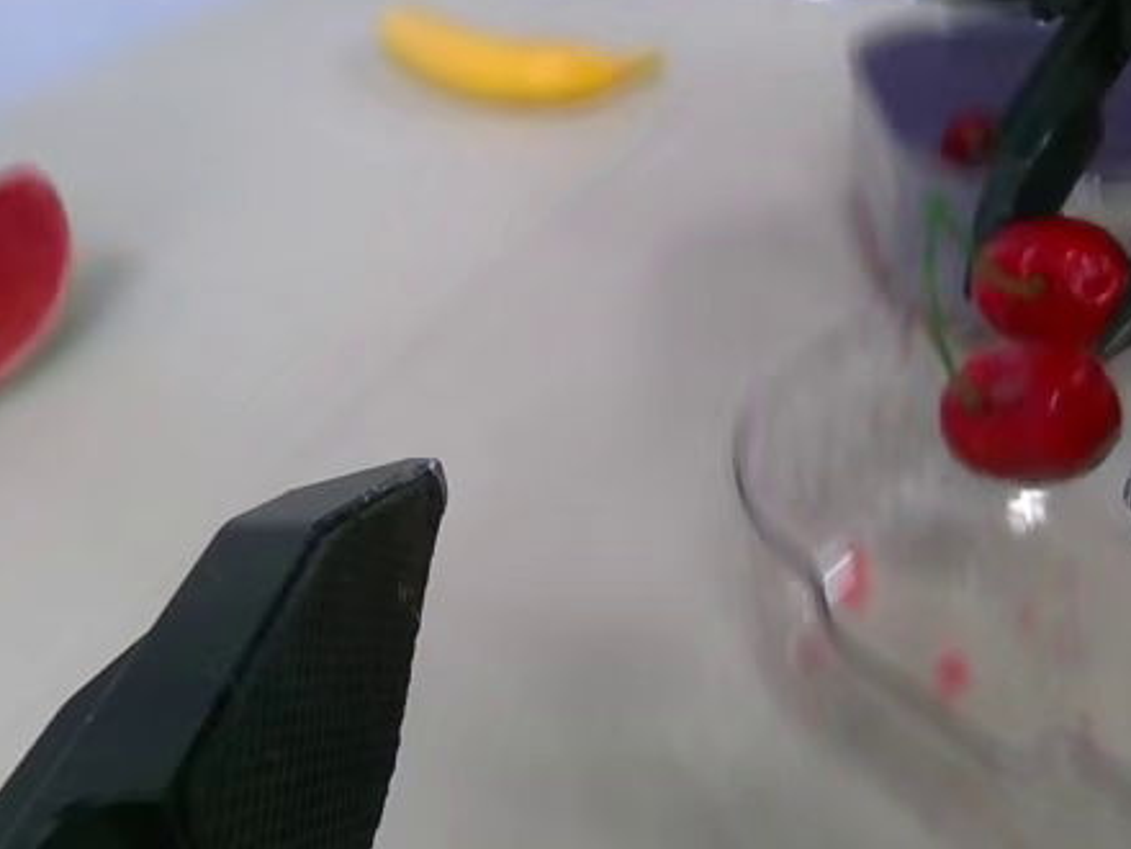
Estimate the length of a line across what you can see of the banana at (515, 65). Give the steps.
True span ~ 3.8 cm
Opposite edges: (509, 104), (521, 38)
Span in pixels = sqrt((521 - 509)**2 + (104 - 38)**2) = 67 px
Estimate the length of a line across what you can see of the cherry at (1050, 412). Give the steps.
True span ~ 3.5 cm
Opposite edges: (939, 412), (1119, 412)
Span in pixels = 1119 - 939 = 180 px
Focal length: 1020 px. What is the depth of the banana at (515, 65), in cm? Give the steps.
Depth = focal length * true span / span in pixels = 1020 * 3.8 / 67 = 57.9 cm
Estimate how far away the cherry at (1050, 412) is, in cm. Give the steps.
Depth = focal length * true span / span in pixels = 1020 * 3.5 / 180 = 19.8 cm
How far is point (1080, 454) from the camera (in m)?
0.190
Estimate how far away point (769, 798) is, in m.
0.249
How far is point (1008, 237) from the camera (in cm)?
19.8
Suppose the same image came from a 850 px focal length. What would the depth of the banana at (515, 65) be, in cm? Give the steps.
Depth = focal length * true span / span in pixels = 850 * 3.8 / 67 = 48.2 cm
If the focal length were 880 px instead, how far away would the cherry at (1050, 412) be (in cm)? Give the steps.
Depth = focal length * true span / span in pixels = 880 * 3.5 / 180 = 17.1 cm
